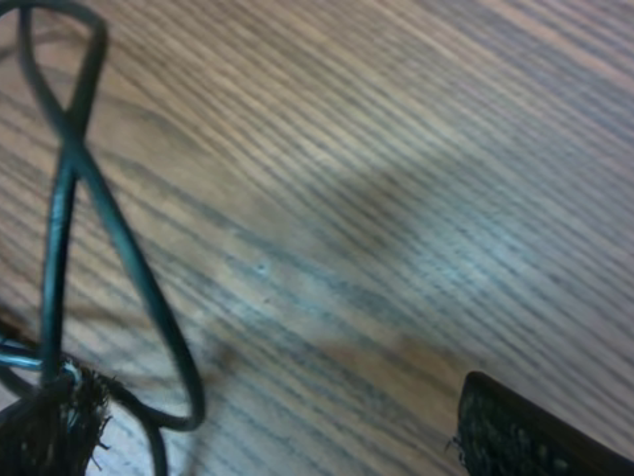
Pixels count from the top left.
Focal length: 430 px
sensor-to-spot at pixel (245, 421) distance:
14 cm
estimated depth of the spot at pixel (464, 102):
14 cm
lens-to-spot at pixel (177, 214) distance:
15 cm
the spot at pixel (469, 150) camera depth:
14 cm
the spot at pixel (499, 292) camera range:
14 cm
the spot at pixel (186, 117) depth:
15 cm
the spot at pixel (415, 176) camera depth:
14 cm
